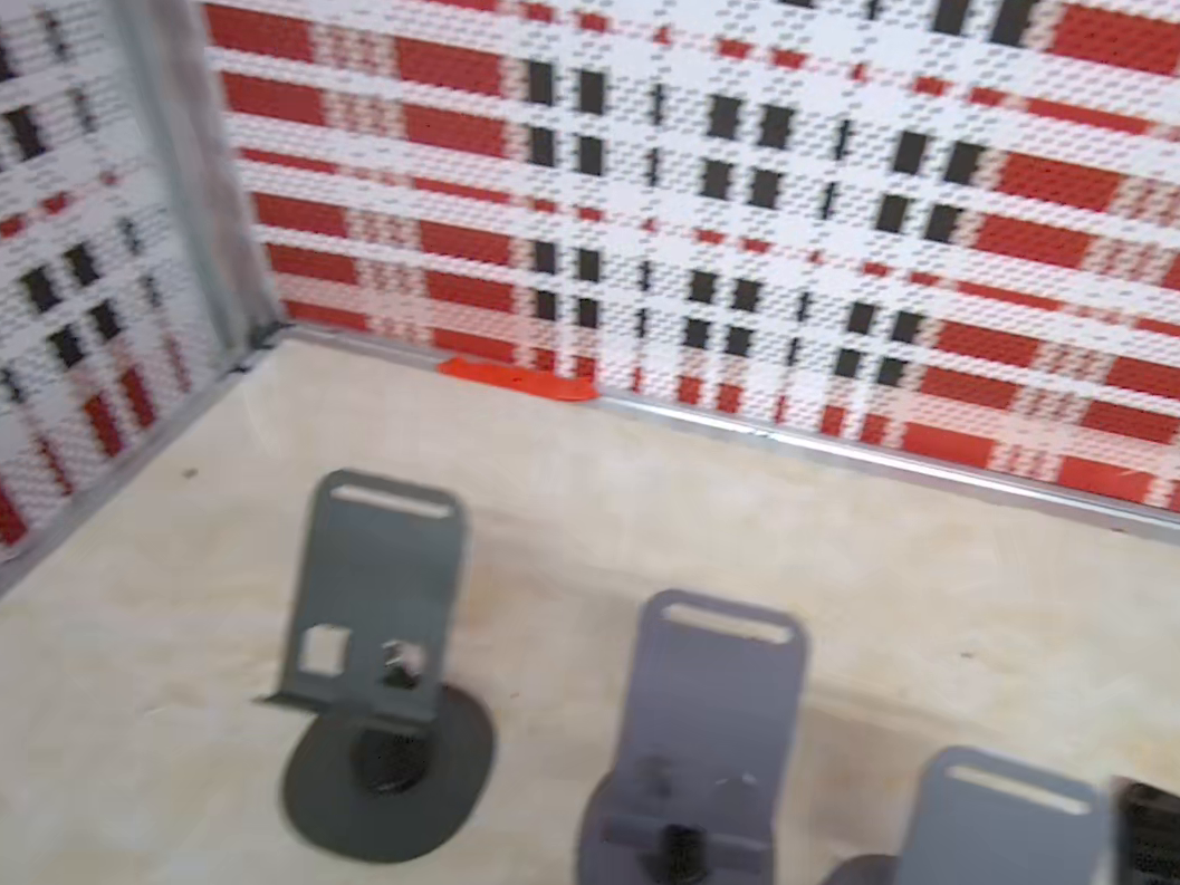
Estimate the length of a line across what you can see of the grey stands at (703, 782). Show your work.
True size: about 5.9 cm
Opposite edges: (612, 763), (779, 799)
Size in the image = sqrt((779 - 612)^2 + (799 - 763)^2) = 171 px
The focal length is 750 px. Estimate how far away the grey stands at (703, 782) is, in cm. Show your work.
Depth = focal length * true size / size in the image = 750 * 5.9 / 171 = 25.9 cm
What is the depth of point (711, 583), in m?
0.417
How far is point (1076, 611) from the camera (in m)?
0.438
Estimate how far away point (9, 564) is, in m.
0.434
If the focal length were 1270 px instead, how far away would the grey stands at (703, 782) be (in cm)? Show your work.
Depth = focal length * true size / size in the image = 1270 * 5.9 / 171 = 43.8 cm
